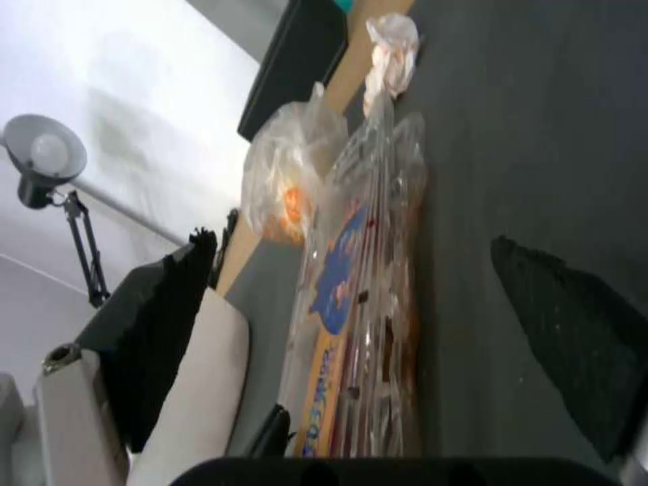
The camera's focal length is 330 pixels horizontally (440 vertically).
> Is the spot at pixel (126, 111) or is the spot at pixel (592, 408) the farther one from the camera? Answer in a sentence.
The spot at pixel (126, 111) sits farther back.
> Out of the spot at pixel (394, 262) and the spot at pixel (202, 119), which one is the farther away? Tell me briefly.
Farther: the spot at pixel (202, 119)
> Tell which is farther away: the spot at pixel (170, 142) or the spot at pixel (633, 183). Tell me briefly.
The spot at pixel (170, 142), by depth.
> Quick one: depth of the spot at pixel (630, 39)? Tell me briefly.
About 0.136m.
